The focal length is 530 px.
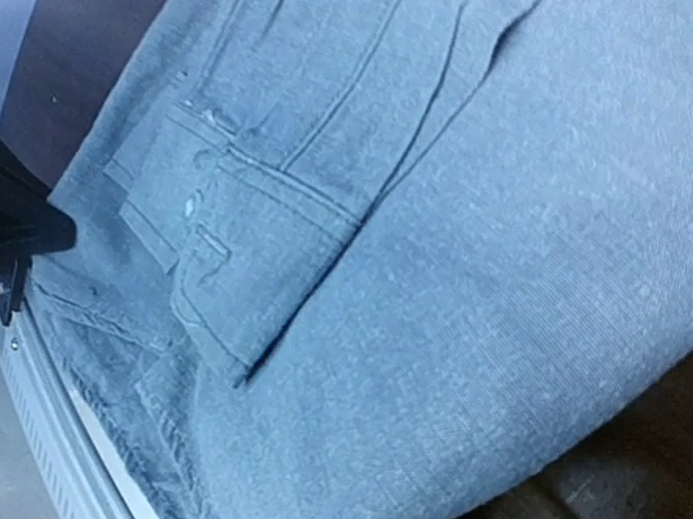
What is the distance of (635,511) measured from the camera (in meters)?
0.10

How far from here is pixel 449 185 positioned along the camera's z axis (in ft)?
0.41

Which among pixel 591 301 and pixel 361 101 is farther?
pixel 361 101

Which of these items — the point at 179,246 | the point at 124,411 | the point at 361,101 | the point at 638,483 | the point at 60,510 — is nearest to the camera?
the point at 638,483

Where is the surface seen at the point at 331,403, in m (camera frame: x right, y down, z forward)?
(-0.004, 0.037, 0.133)

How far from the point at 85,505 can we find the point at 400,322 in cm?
24.7

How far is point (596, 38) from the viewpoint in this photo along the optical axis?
11.0cm

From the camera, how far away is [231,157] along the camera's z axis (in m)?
0.17

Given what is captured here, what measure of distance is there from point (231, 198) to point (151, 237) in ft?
0.16

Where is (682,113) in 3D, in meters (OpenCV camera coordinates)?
(0.074, -0.033, 0.098)

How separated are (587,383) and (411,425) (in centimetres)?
4.1

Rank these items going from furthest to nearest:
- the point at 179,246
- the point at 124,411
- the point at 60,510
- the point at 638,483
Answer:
the point at 60,510
the point at 124,411
the point at 179,246
the point at 638,483

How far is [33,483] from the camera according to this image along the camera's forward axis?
0.33 meters

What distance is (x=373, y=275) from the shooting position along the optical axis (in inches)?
5.28

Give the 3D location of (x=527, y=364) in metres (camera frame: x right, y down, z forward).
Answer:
(0.038, 0.021, 0.105)

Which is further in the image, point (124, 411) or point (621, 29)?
point (124, 411)

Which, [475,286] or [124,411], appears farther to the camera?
[124,411]

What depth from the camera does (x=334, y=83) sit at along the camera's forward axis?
0.15 meters

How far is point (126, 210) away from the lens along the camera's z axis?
0.703 ft

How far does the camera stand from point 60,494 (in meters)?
0.29

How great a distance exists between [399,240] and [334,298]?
0.02 meters

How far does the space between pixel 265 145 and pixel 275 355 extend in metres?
0.07

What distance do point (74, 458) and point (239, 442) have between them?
0.593 feet
